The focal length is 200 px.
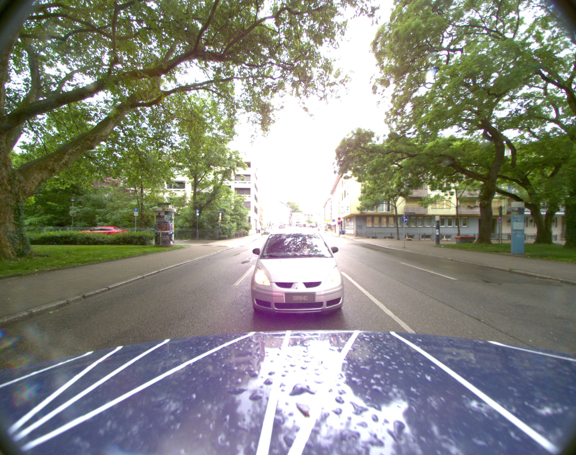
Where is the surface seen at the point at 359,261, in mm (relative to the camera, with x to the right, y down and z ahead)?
(3452, 1567, 9905)

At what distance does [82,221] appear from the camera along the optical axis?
24419 mm

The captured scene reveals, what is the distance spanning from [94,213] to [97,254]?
20668mm

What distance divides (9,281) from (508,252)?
21145mm

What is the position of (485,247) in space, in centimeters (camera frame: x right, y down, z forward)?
(1282, 115, 1319)

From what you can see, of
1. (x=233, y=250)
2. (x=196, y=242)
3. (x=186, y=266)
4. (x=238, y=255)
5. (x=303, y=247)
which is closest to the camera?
(x=303, y=247)

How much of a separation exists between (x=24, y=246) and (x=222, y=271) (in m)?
7.13

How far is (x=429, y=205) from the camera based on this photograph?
33860 millimetres

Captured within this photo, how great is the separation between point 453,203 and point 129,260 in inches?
1698

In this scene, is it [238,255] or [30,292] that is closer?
[30,292]

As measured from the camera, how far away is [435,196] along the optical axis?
100 ft

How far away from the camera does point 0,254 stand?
6702 millimetres

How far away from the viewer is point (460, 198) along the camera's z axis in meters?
29.0

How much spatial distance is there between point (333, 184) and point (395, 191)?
4474 centimetres

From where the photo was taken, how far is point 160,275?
295 inches

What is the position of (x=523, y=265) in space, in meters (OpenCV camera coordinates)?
(10.14, 1.54, 8.76)

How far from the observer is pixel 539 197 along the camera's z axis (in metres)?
10.1

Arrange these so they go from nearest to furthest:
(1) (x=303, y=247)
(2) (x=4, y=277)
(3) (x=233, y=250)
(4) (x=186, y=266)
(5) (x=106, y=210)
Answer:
(1) (x=303, y=247) < (2) (x=4, y=277) < (4) (x=186, y=266) < (3) (x=233, y=250) < (5) (x=106, y=210)

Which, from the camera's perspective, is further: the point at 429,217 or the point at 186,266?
the point at 429,217

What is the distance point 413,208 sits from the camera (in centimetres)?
3308

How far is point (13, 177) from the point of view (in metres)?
7.17

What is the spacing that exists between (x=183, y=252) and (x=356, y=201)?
27.8 metres

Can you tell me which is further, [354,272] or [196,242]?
[196,242]
